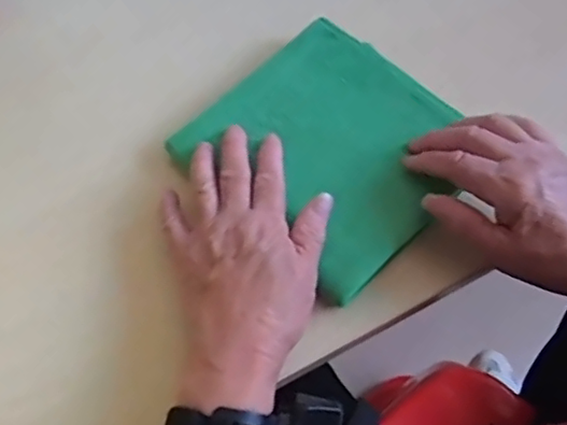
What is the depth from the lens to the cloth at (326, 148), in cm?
45.3
